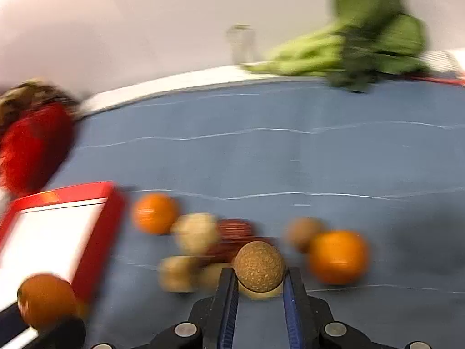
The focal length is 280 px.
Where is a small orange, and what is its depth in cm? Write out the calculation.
Location: (155, 211)
Edges: (156, 193), (156, 234)
Apparent size = 234 - 193 = 41 px
Real size ≈ 3.5 cm
Depth = focal length · real size / apparent size = 280 · 3.5 / 41 = 23.9 cm
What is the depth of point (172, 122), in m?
0.32
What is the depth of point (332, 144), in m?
0.23
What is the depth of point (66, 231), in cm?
27.4
